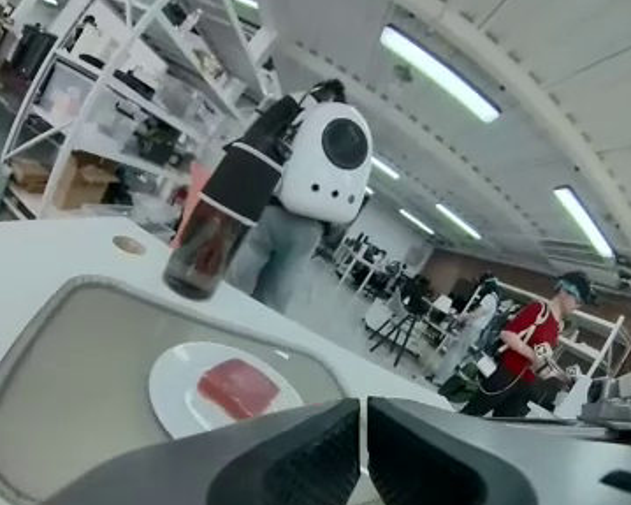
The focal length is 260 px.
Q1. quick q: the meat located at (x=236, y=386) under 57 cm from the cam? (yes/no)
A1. yes

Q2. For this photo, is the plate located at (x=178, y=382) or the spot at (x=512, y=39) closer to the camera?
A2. Looks like the plate located at (x=178, y=382).

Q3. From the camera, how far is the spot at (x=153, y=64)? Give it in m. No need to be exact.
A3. Roughly 1.68 m from the viewpoint.

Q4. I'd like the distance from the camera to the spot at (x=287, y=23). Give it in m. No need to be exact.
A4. It's 2.86 m away.

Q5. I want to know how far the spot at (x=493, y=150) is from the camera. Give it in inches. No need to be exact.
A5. 107 in.

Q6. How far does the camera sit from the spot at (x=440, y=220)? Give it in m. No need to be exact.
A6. Roughly 4.42 m.

